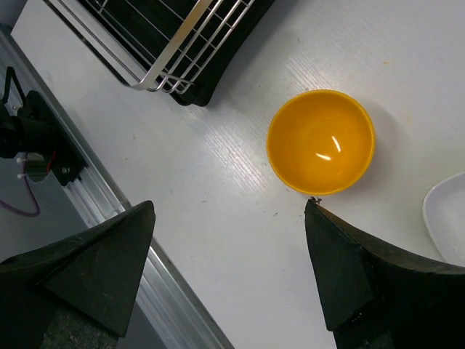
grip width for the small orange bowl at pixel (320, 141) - 0.111 meters.
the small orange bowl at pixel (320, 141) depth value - 0.334 meters.
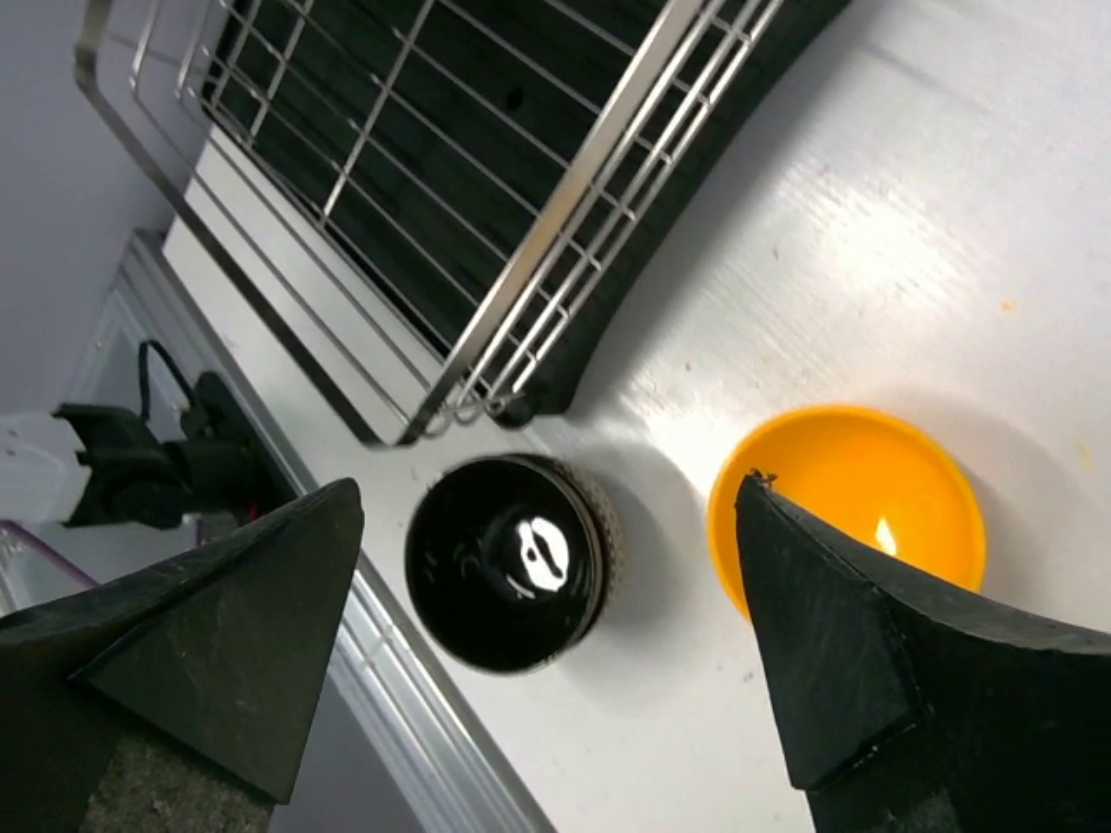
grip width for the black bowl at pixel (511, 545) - 0.117 meters.
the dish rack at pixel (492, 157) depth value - 0.418 meters.
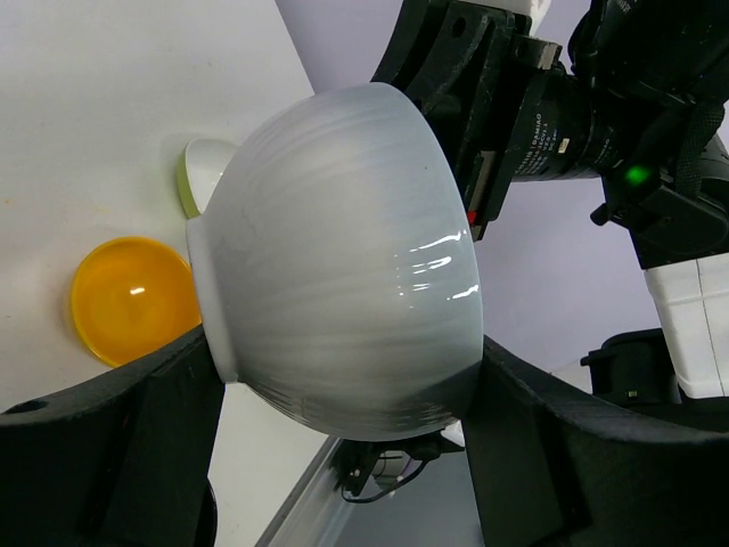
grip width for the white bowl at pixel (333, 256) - 0.070 meters.
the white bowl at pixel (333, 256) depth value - 0.098 meters.
